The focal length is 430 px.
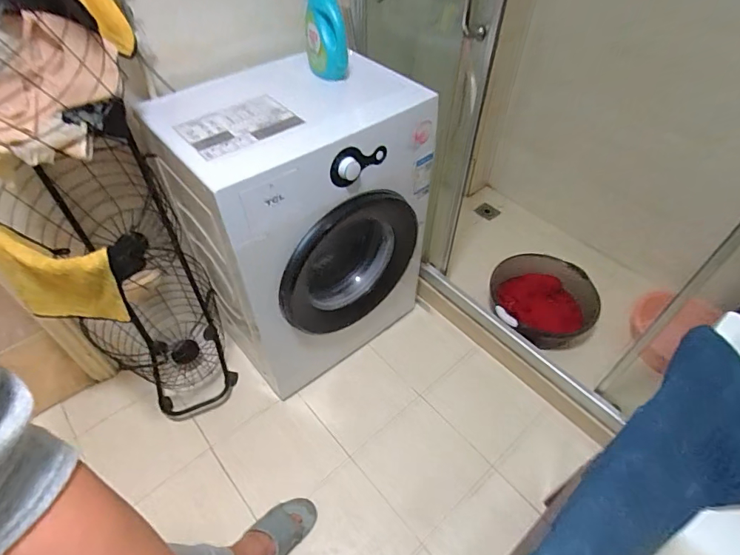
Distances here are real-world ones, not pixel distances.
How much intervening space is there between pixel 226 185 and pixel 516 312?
3.538 ft

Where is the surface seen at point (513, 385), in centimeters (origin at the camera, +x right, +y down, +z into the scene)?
(48.2, 36.3, 146.2)

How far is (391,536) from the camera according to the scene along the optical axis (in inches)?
45.61

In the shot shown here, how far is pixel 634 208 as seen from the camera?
1803mm

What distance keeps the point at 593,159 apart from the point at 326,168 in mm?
1384

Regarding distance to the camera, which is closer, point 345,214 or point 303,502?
point 345,214

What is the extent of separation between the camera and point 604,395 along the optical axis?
130.4 centimetres

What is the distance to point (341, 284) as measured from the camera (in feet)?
4.187

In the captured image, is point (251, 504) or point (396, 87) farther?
point (251, 504)

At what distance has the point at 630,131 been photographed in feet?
5.634

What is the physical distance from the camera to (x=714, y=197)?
1610 mm

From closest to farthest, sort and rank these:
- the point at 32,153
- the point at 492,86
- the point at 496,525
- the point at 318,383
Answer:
1. the point at 32,153
2. the point at 496,525
3. the point at 318,383
4. the point at 492,86

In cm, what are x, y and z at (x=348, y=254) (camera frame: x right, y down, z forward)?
(-5.9, -6.3, 116.6)

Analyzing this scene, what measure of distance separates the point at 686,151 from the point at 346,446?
1.627 metres

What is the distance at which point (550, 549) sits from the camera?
1.416 ft

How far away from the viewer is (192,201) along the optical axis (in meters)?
1.081

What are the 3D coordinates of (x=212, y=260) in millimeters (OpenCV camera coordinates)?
(-437, -46, 1201)

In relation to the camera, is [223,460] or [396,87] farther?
[223,460]

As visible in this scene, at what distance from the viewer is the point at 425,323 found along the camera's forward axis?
1633mm

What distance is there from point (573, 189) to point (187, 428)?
1791mm

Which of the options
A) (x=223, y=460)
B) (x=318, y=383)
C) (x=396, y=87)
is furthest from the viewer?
(x=318, y=383)

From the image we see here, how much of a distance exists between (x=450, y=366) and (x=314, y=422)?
19.88 inches

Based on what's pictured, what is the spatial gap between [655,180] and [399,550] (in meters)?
1.634
